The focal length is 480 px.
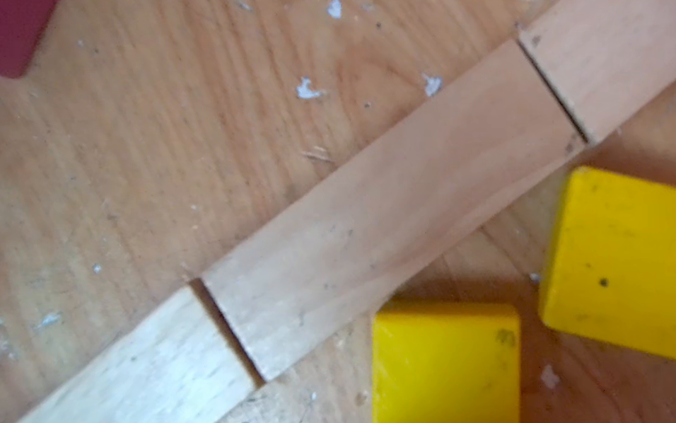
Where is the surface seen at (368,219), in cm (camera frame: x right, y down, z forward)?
(0.7, 0.1, 9.4)

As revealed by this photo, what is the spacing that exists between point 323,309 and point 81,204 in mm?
66

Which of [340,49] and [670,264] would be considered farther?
[340,49]

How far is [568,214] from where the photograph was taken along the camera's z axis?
81 millimetres

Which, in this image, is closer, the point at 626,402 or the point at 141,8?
the point at 626,402

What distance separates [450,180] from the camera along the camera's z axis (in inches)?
3.52

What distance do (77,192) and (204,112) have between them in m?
0.035

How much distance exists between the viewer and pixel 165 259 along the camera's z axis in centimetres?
12.1

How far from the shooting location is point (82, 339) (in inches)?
5.00

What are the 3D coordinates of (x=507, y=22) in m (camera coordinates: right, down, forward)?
(0.037, -0.039, 0.098)

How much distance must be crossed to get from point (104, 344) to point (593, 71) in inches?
4.77

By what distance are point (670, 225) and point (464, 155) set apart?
0.040 metres

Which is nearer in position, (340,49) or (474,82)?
(474,82)

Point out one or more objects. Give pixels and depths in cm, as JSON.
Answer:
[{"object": "yellow block", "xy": [443, 378], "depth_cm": 8.4}]

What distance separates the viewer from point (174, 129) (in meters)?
0.120

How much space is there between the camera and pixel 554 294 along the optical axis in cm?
8.2

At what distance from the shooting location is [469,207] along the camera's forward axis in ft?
0.290

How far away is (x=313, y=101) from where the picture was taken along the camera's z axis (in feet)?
0.363
